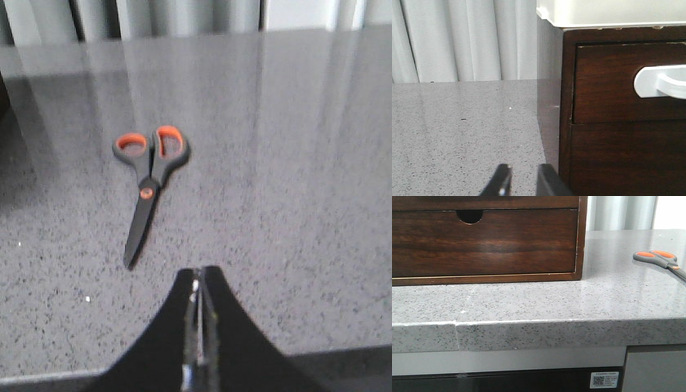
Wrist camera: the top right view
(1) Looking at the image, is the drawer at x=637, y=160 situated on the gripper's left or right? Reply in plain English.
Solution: To reach the drawer at x=637, y=160, the hand has to go right.
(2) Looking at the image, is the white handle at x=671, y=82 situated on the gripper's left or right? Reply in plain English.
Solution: To reach the white handle at x=671, y=82, the hand has to go right.
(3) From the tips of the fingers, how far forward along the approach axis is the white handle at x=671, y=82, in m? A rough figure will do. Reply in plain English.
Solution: The approach depth from the fingertips to the white handle at x=671, y=82 is about 0.14 metres.
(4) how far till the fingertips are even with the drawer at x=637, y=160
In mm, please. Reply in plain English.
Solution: Along the tool axis, the drawer at x=637, y=160 sits beyond the tool tip by 159 millimetres.
